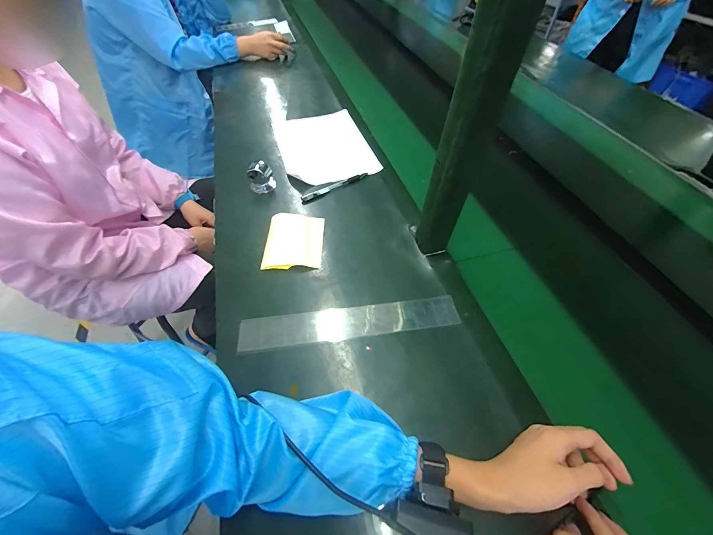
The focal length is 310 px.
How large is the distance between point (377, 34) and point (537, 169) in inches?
66.36

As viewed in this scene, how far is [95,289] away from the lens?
707 mm

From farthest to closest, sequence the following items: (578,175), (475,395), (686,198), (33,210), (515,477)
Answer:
(578,175) > (686,198) > (33,210) > (475,395) > (515,477)

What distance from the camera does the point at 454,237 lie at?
56.5 cm

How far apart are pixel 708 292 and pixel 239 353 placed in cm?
105.5

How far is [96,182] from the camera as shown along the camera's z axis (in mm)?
644

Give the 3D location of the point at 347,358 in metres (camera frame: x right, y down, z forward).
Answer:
(-0.013, 0.125, 0.424)

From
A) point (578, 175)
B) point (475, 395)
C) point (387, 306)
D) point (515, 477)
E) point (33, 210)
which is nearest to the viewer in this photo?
point (515, 477)

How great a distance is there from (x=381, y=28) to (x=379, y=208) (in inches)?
72.01

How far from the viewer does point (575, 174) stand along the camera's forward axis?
0.99 meters

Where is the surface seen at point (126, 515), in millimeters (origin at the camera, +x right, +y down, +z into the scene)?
(-147, 158, 198)

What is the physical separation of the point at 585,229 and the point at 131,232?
0.96 meters

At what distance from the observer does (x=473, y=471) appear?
0.30 meters

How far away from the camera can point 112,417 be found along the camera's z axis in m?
0.20

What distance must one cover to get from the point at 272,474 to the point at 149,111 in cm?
150.4

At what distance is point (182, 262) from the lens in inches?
28.67

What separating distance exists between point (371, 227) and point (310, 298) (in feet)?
0.61

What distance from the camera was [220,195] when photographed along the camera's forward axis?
0.64 meters

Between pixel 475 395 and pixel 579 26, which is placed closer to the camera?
pixel 475 395

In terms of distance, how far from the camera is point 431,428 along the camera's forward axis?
371 mm

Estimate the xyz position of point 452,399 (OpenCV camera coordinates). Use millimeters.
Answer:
(122, 167, 392)

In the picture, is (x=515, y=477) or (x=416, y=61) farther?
(x=416, y=61)

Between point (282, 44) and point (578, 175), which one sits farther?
point (282, 44)
